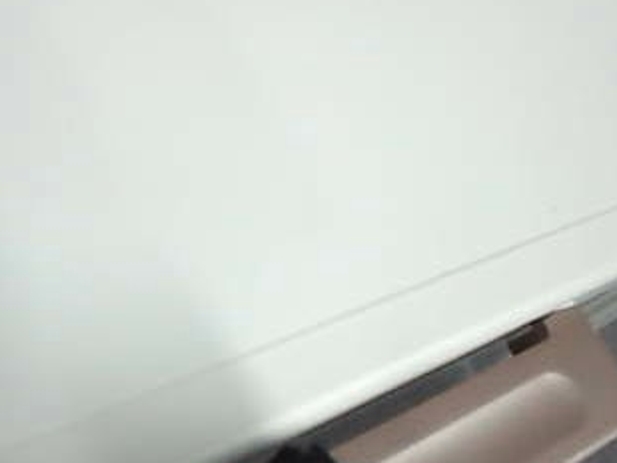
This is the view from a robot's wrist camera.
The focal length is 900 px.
Which object lies further away from the lens, the point at (x=390, y=460) or the point at (x=498, y=178)? Use a full sentence.
Comparing how far the point at (x=390, y=460) and the point at (x=498, y=178) are from the camera, the farther is the point at (x=498, y=178).

I want to know how far the point at (x=86, y=16) is from the camera. Use a full sentence.
The estimated depth of the point at (x=86, y=16) from the camera is 15.5 cm.

Do you think the point at (x=98, y=412) or the point at (x=230, y=156) is closer to the camera? Use a full sentence.
Comparing the point at (x=98, y=412) and the point at (x=230, y=156), the smaller distance from the camera belongs to the point at (x=98, y=412).

How far does the point at (x=332, y=132) sit from the point at (x=390, y=460)? Use a full sentence.
The distance separating the point at (x=390, y=460) and the point at (x=332, y=132) is roughly 5.9 cm.

how far away is the point at (x=456, y=408) from the camera in this shot
Use a full sentence.
The depth of the point at (x=456, y=408) is 15.9 cm.

Estimate the distance between the camera and the point at (x=332, y=132). Use a full sentence.
The camera sees the point at (x=332, y=132) at a depth of 16.5 cm.

Taking depth into account, what's the distance between the point at (x=98, y=412) and the point at (x=230, y=156)? Use a full sentence.
As the crow flies, the point at (x=98, y=412) to the point at (x=230, y=156) is 5.1 cm.

